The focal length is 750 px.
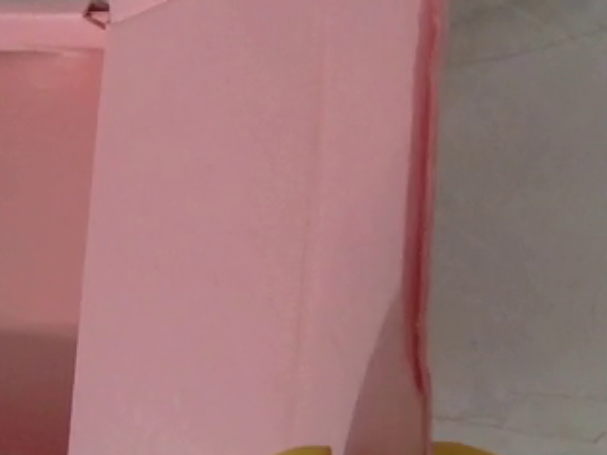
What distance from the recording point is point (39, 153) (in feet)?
0.817

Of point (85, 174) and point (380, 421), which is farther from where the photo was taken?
point (85, 174)

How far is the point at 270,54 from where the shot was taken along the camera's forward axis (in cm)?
16.3

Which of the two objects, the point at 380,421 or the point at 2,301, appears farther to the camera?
the point at 2,301

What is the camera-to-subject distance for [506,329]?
0.198m

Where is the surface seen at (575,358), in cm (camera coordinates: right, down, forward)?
(7.1, 3.4, 19.1)

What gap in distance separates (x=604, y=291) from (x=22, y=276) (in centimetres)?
17.9

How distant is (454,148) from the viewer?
204 mm

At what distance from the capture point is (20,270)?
251 millimetres

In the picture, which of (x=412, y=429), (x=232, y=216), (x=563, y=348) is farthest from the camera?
(x=563, y=348)

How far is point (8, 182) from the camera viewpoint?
0.253 metres

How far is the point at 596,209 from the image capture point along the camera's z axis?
0.623ft

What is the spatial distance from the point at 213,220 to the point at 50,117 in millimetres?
100

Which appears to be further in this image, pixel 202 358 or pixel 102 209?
pixel 102 209

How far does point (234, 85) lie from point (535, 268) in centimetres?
9.1

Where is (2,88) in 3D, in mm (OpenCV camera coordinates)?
(-98, -46, 254)

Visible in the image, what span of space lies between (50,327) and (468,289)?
0.133 metres

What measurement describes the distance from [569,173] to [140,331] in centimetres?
11.7

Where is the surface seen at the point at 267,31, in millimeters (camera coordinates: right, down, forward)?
(-8, -43, 163)

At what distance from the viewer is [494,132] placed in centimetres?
20.0

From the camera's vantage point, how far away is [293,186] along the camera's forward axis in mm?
159

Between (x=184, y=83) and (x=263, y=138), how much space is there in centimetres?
2.9

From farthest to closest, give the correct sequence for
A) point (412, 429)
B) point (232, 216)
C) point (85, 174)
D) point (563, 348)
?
point (85, 174), point (563, 348), point (232, 216), point (412, 429)
